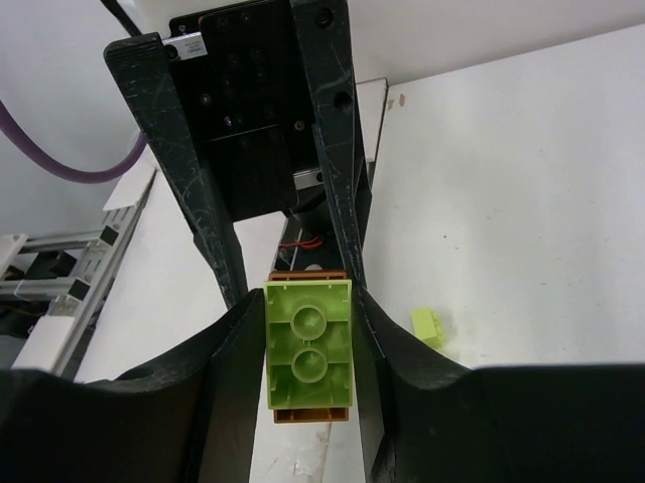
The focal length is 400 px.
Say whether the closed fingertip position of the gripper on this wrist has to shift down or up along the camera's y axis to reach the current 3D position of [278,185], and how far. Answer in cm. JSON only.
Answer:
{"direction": "up", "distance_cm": 4.8}

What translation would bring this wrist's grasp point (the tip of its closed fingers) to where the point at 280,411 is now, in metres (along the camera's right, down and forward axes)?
(-0.013, 0.050, 0.015)

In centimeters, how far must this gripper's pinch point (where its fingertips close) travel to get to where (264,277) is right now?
40.8

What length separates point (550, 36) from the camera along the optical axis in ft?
1.835

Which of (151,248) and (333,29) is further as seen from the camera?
(151,248)

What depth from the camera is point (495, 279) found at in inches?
15.95

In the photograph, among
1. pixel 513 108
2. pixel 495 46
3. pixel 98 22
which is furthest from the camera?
pixel 98 22

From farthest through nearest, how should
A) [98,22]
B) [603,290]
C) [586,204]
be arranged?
[98,22]
[586,204]
[603,290]

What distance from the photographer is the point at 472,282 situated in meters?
0.414

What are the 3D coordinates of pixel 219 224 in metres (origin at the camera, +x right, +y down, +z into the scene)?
(-0.043, -0.008, 0.164)

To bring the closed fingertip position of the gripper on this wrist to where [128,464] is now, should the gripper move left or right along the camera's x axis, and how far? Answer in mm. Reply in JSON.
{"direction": "left", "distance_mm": 19}

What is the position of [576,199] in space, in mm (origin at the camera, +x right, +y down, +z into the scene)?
(265, -47, 415)

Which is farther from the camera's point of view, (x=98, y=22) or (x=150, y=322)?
(x=98, y=22)

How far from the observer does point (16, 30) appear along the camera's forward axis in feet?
2.382

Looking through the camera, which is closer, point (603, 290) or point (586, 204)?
point (603, 290)

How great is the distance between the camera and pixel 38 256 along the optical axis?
80.4cm

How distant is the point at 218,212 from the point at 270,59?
2.68 inches

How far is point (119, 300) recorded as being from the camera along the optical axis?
66.1cm

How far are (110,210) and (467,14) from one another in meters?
0.736

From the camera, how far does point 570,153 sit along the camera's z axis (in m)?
0.448

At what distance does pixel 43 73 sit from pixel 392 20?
689mm

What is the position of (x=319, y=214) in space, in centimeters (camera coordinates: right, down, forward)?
(-0.6, -3.6, 48.8)

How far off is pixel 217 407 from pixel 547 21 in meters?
0.666

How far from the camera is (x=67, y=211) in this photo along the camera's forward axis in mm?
986

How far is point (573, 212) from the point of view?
409 mm

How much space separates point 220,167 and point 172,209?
61.2 centimetres

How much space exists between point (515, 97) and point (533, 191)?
0.549 feet
